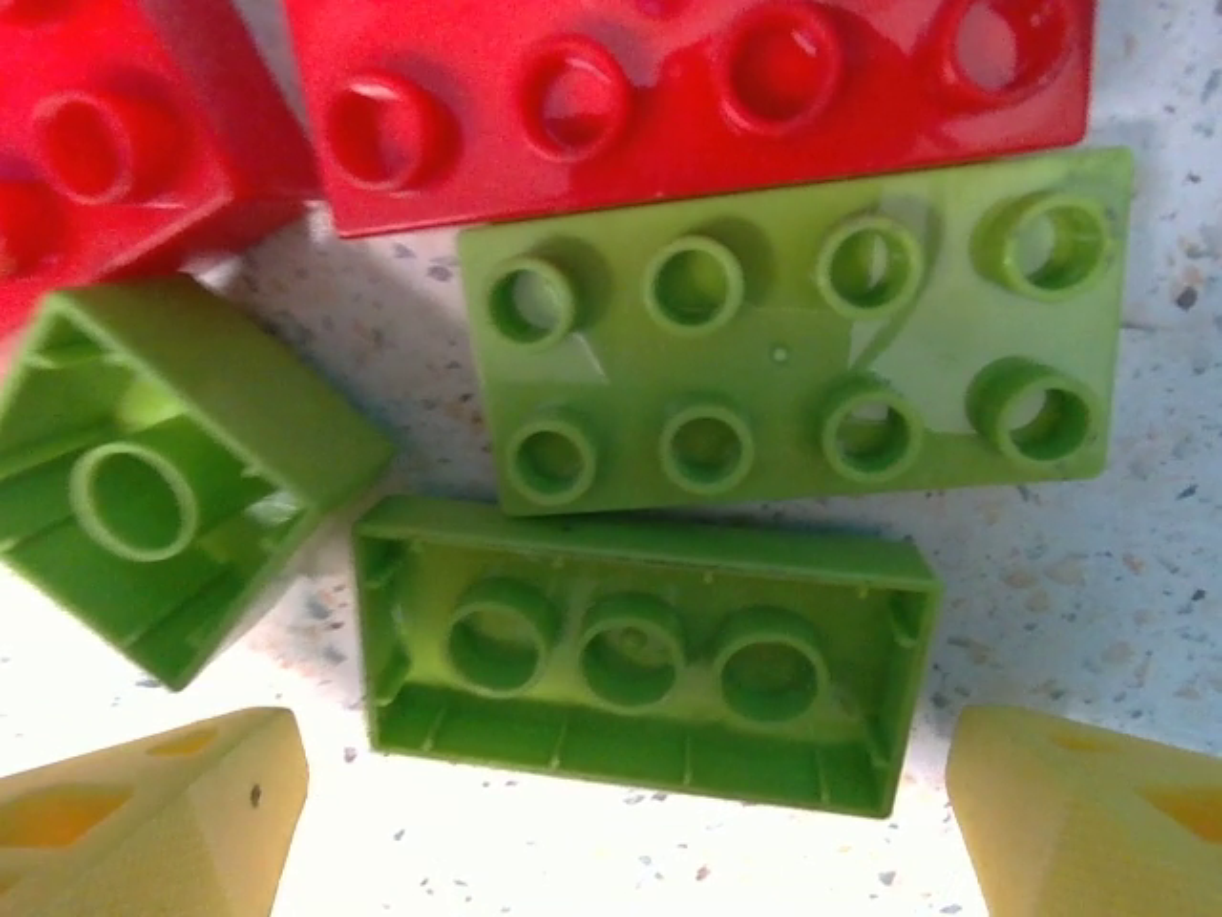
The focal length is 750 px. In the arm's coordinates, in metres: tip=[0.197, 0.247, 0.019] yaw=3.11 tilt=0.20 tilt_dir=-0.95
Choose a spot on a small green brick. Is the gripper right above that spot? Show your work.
Small green brick: at (172, 480)
Going straight down, the gripper lands at: (624, 743)
Error right in the picture ≈ -0.046 m
Error up in the picture ≈ 0.037 m
Picture right, in the arm's axes = (cos(yaw), sin(yaw)) = (cos(3.11), sin(3.11)) = (-1.000, 0.032)
Picture up, in the arm's axes = (-sin(yaw), cos(yaw)) = (-0.032, -1.000)
Move = error right · picture right + error up · picture up = -0.046 · (-1.000, 0.032) + 0.037 · (-0.032, -1.000) = (0.045, -0.038) m
Target = tip + move = (0.197, 0.247) + (0.045, -0.038) = (0.242, 0.209) m
Distance to move = √(0.045² + (-0.038)²) = 0.059 m
Lined up (within 0.02 m)? 0.059 ≥ 0.02, so no
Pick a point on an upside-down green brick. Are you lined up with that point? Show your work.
Upside-down green brick: at (640, 650)
Going straight down, the gripper lands at: (624, 743)
Error right in the picture ≈ 0.002 m
Error up in the picture ≈ 0.012 m
Picture right, in the arm's axes = (cos(yaw), sin(yaw)) = (cos(3.11), sin(3.11)) = (-1.000, 0.032)
Picture up, in the arm's axes = (-sin(yaw), cos(yaw)) = (-0.032, -1.000)
Move = error right · picture right + error up · picture up = 0.002 · (-1.000, 0.032) + 0.012 · (-0.032, -1.000) = (-0.002, -0.012) m
Target = tip + move = (0.197, 0.247) + (-0.002, -0.012) = (0.195, 0.235) m
Distance to move = √((-0.002)² + (-0.012)²) = 0.012 m
Lined up (within 0.02 m)? 0.012 < 0.02, so yes
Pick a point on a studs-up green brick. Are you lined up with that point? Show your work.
Studs-up green brick: at (791, 352)
Going straight down, the gripper lands at: (624, 743)
Error right in the picture ≈ 0.017 m
Error up in the picture ≈ 0.050 m
Picture right, in the arm's axes = (cos(yaw), sin(yaw)) = (cos(3.11), sin(3.11)) = (-1.000, 0.032)
Picture up, in the arm's axes = (-sin(yaw), cos(yaw)) = (-0.032, -1.000)
Move = error right · picture right + error up · picture up = 0.017 · (-1.000, 0.032) + 0.050 · (-0.032, -1.000) = (-0.019, -0.049) m
Target = tip + move = (0.197, 0.247) + (-0.019, -0.049) = (0.178, 0.198) m
Distance to move = √((-0.019)² + (-0.049)²) = 0.053 m
Lined up (within 0.02 m)? 0.053 ≥ 0.02, so no
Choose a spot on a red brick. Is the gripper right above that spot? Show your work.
Red brick: at (686, 96)
Going straight down, the gripper lands at: (624, 743)
Error right in the picture ≈ 0.008 m
Error up in the picture ≈ 0.071 m
Picture right, in the arm's axes = (cos(yaw), sin(yaw)) = (cos(3.11), sin(3.11)) = (-1.000, 0.032)
Picture up, in the arm's axes = (-sin(yaw), cos(yaw)) = (-0.032, -1.000)
Move = error right · picture right + error up · picture up = 0.008 · (-1.000, 0.032) + 0.071 · (-0.032, -1.000) = (-0.010, -0.071) m
Target = tip + move = (0.197, 0.247) + (-0.010, -0.071) = (0.187, 0.176) m
Distance to move = √((-0.010)² + (-0.071)²) = 0.072 m
Lined up (within 0.02 m)? 0.072 ≥ 0.02, so no
